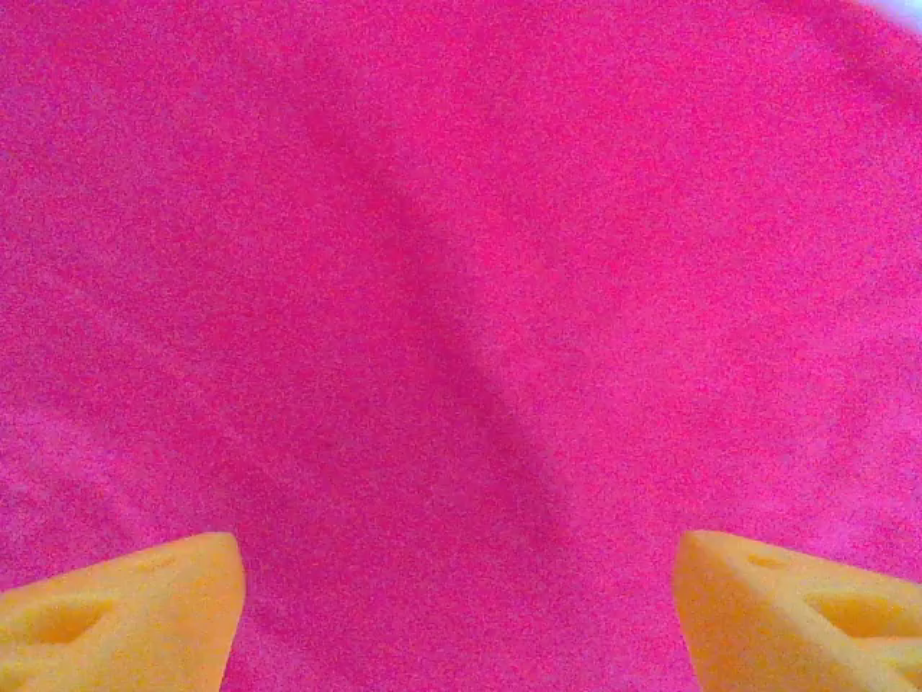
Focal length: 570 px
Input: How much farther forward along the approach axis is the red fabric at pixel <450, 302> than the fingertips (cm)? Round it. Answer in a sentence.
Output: The fingertips would draw even with the red fabric at pixel <450, 302> after a forward move of 7 cm.
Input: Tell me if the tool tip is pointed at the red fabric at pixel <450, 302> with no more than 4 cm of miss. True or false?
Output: true
